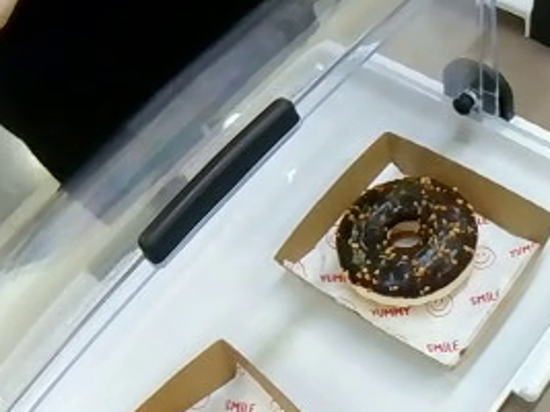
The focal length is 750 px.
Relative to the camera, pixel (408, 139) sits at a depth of 0.559 m.
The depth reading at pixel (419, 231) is 0.480 m.
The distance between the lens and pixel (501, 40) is 0.607 m.
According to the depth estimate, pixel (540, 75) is 0.576 m from the camera.
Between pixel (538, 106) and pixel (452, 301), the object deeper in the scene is pixel (538, 106).
